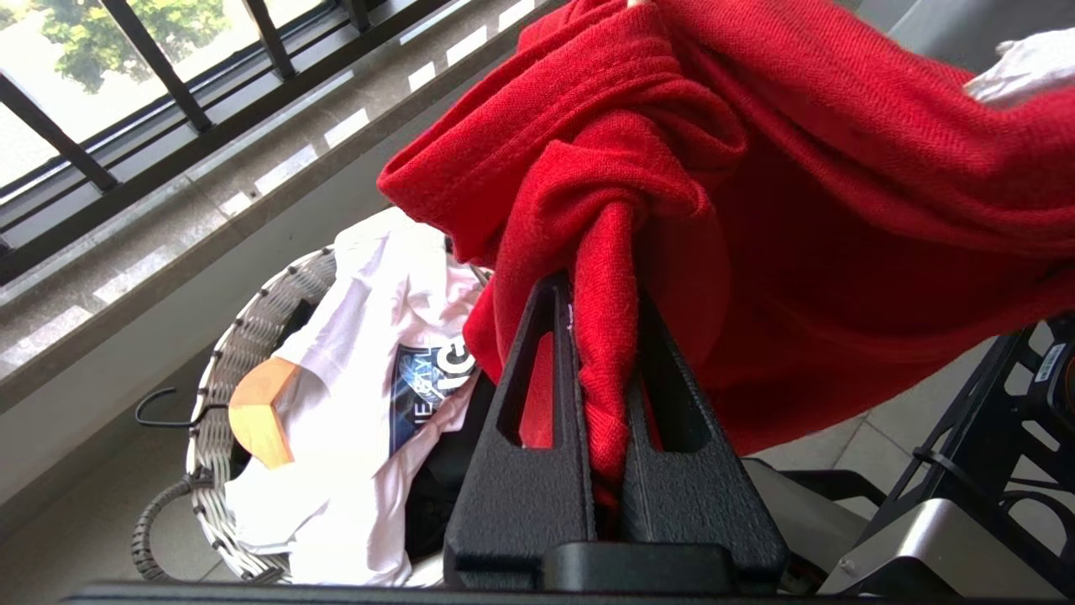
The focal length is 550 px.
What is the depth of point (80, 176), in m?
0.640
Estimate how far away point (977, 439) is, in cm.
40.9
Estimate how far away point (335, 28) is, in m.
0.767
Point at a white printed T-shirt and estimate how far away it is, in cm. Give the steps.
Pixel: (369, 370)
Endpoints: (258, 365), (451, 431)
Apparent span = √((451 − 258)² + (431 − 365)²) = 204 px
Actual span ≈ 21.0 cm
Depth = focal length × actual span / apparent span = 550 × 21.0 / 204 = 56.6 cm
